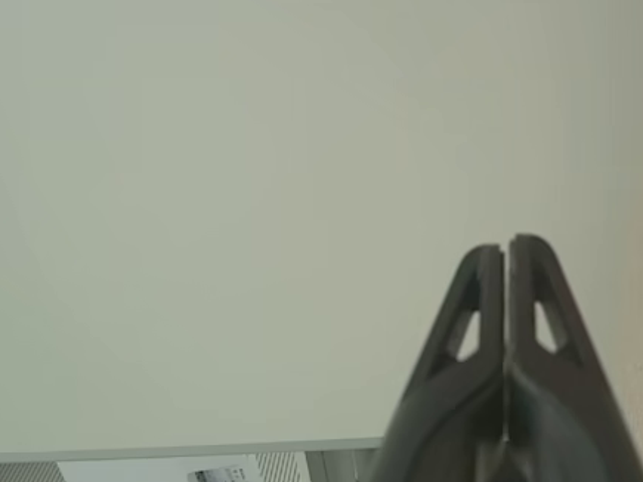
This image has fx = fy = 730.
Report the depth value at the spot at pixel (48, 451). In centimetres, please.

approximately 115.9 cm

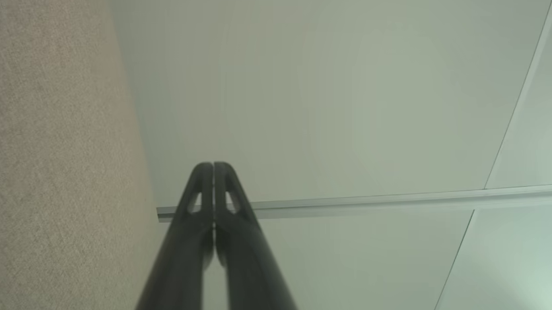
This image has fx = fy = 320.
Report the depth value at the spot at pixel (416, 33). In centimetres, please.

approximately 76.1 cm

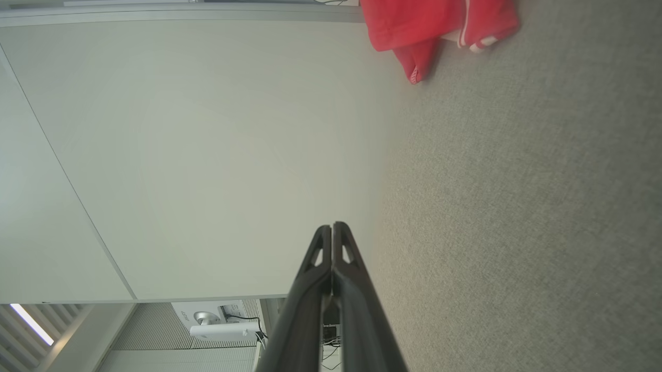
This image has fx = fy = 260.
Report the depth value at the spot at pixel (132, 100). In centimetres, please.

approximately 66.4 cm

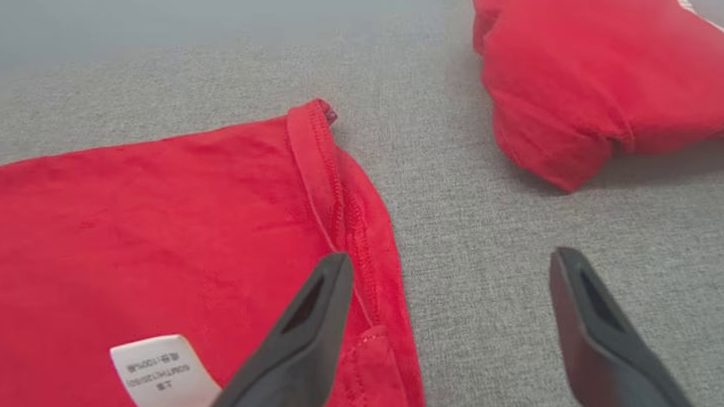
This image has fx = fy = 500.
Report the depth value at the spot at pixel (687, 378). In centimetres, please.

approximately 15.0 cm

